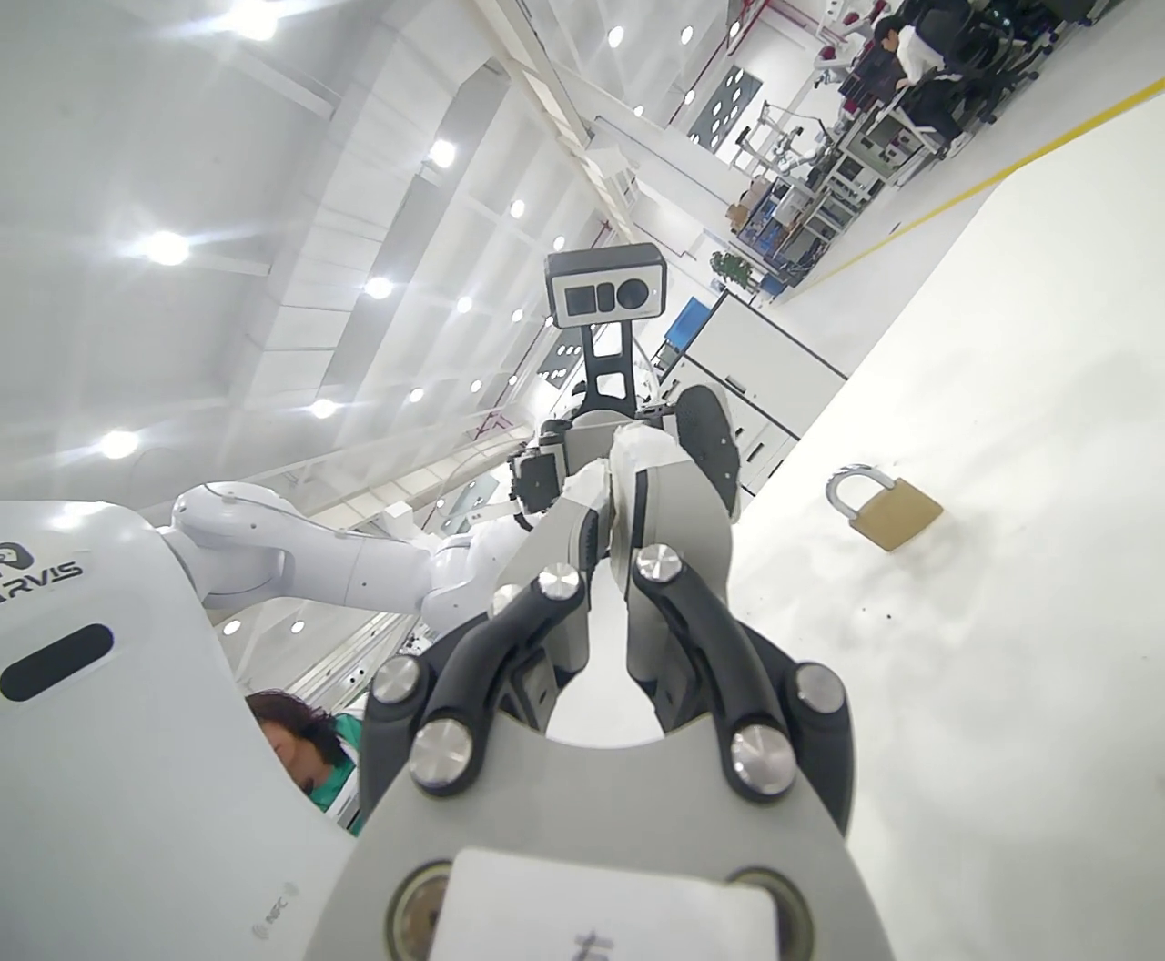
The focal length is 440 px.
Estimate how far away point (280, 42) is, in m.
2.29
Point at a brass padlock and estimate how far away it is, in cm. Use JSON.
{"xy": [886, 512], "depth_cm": 28.0}
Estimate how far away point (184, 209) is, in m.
2.44
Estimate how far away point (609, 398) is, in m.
0.29
